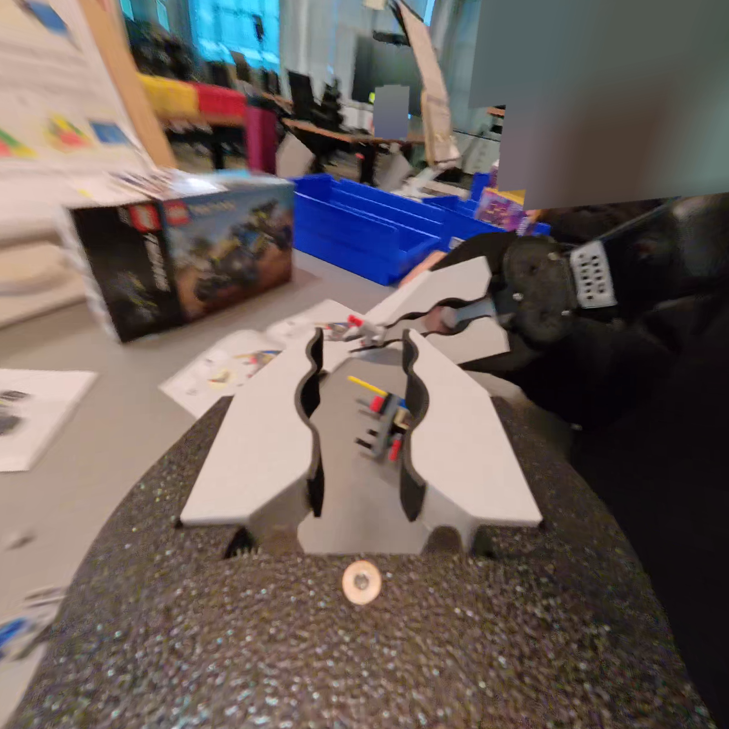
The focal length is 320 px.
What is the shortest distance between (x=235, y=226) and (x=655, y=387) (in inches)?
17.74

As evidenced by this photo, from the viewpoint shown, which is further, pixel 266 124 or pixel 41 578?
pixel 266 124

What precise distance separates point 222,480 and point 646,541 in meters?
0.255

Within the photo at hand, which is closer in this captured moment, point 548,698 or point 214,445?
point 548,698

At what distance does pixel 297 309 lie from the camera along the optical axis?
0.451 m

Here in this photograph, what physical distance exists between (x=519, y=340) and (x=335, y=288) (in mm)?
365

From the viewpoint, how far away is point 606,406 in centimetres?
29.4

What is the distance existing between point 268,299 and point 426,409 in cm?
41.4

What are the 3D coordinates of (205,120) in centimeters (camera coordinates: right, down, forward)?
(-82.6, -126.3, 163.9)

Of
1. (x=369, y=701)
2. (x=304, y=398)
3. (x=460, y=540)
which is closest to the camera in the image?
(x=369, y=701)

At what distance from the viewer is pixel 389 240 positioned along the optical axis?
19.77 inches

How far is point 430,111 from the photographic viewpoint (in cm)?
100.3

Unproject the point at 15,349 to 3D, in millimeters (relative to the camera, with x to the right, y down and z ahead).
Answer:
(-340, -14, 307)

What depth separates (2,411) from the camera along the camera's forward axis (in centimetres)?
25.3

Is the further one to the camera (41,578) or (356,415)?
(356,415)

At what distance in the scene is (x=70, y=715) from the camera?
0.039 metres

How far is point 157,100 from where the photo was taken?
1472mm

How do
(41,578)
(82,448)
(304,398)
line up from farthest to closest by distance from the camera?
(82,448), (41,578), (304,398)

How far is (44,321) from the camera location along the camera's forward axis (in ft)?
1.128

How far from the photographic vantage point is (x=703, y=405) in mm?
206

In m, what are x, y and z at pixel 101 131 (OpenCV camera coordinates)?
(-0.283, -0.251, 0.340)

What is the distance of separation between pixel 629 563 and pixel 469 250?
17.9cm

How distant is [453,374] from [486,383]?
1.036 feet
